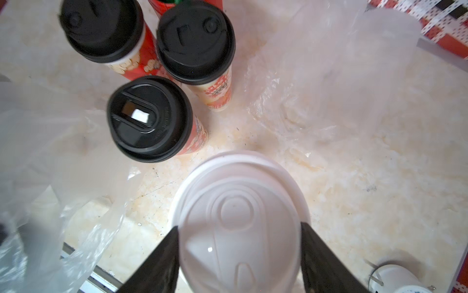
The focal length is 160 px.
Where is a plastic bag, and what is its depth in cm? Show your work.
Pixel: (324, 75)
Edges: (270, 39), (388, 102)
Size in the image = √((388 - 270)² + (102 - 39)²) = 134 px
True size ≈ 28.0 cm
Depth = focal length × true size / size in the image = 160 × 28.0 / 134 = 33.4 cm
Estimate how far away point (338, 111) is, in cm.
34.6
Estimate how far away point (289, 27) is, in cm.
36.5
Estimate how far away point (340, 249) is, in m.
0.322
